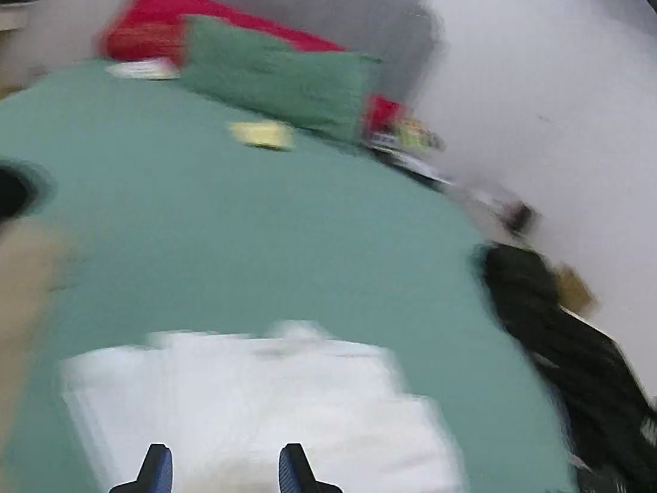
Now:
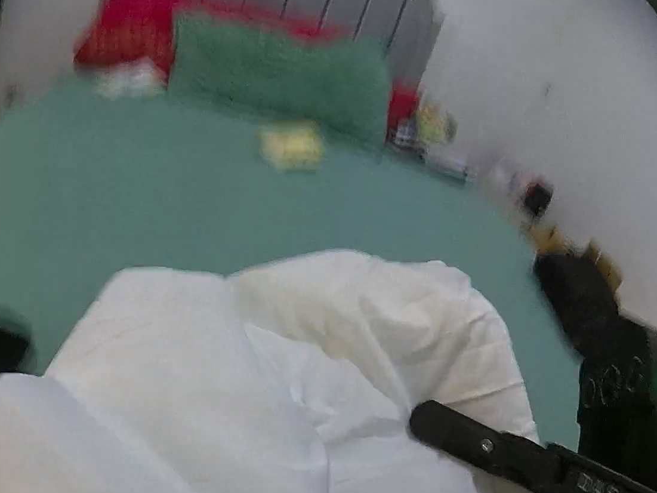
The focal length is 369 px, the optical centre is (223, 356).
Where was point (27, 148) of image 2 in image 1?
[54, 110]
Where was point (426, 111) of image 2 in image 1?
[411, 122]
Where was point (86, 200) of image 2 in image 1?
[95, 149]
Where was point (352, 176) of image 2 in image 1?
[312, 162]
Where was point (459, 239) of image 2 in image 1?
[400, 220]
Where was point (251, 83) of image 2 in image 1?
[246, 79]
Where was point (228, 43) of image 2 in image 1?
[232, 43]
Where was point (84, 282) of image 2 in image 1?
[87, 192]
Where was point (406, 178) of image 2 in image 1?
[370, 172]
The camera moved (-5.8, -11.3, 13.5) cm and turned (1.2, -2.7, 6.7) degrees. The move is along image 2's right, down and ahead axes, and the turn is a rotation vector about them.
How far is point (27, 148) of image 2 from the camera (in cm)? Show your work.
Same point in image 1: (54, 110)
Lens distortion: too large to triangulate
Estimated depth ≈ 42.4 cm
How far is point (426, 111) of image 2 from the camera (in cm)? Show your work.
Same point in image 1: (411, 122)
Lens distortion: too large to triangulate
Estimated depth ≈ 96.7 cm
